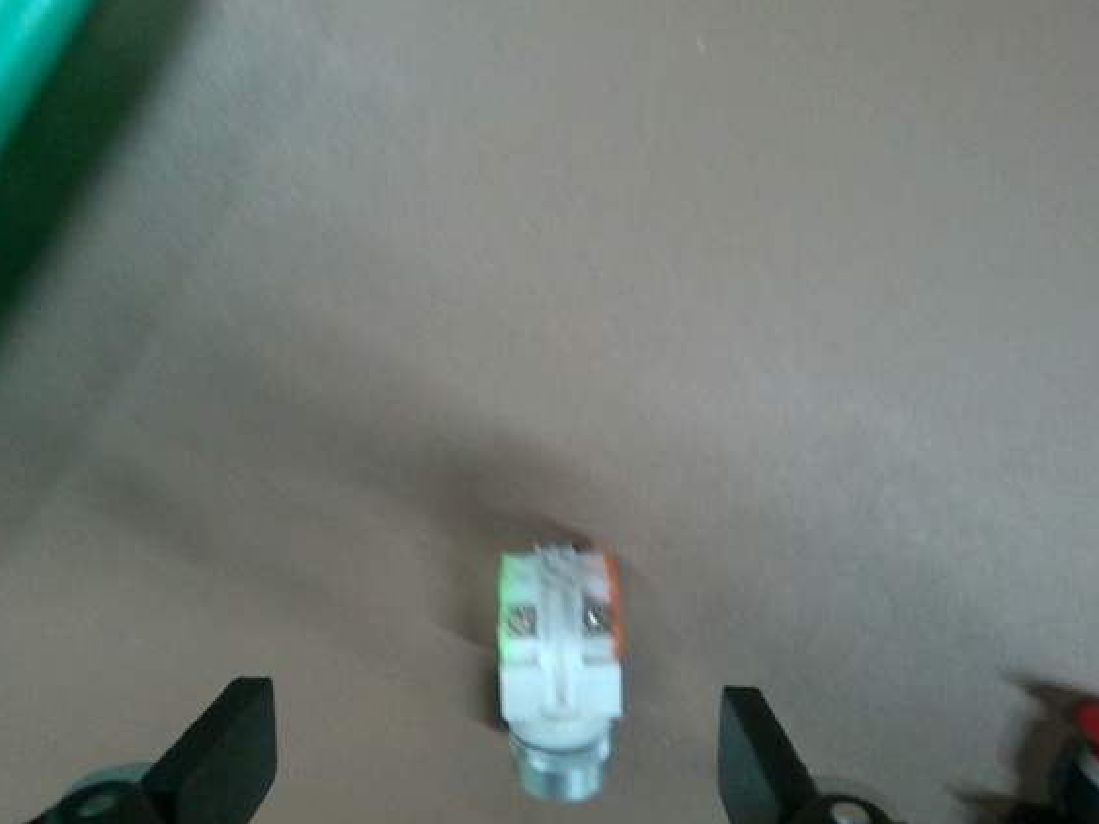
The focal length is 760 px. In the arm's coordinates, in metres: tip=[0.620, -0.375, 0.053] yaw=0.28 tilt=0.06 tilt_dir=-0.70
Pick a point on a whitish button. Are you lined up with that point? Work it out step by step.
Whitish button: pixel (559, 662)
Spot straight below the gripper: (502, 682)
Gap right in the image ≈ 0.014 m
Gap up in the image ≈ 0.005 m
Image right, in the arm's axes = (cos(yaw), sin(yaw)) = (cos(0.28), sin(0.28)) = (0.961, 0.276)
Image up, in the arm's axes = (-sin(yaw), cos(yaw)) = (-0.276, 0.961)
Move = gap right × image right + gap up × image up = 0.014 × (0.961, 0.276) + 0.005 × (-0.276, 0.961) = (0.012, 0.009) m
New position = tip + move = (0.620, -0.375) + (0.012, 0.009) = (0.632, -0.366) m
Distance to move = √(0.012² + 0.009²) = 0.015 m
Lined up (within 0.02 m)? 0.015 < 0.02, so yes
